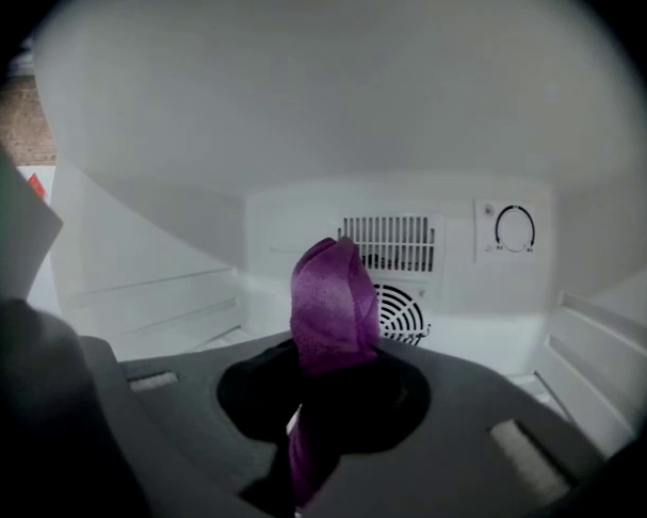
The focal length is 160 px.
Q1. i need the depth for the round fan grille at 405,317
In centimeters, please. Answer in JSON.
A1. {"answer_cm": 12.0}

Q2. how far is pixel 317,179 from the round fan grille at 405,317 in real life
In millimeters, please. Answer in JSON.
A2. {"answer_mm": 141}

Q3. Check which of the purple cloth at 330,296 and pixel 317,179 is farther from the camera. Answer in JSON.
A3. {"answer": "pixel 317,179"}

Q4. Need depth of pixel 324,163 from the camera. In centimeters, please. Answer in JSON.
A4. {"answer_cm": 11.3}

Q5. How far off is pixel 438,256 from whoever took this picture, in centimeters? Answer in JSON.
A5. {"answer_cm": 11.1}

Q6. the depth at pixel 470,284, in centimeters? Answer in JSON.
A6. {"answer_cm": 10.2}

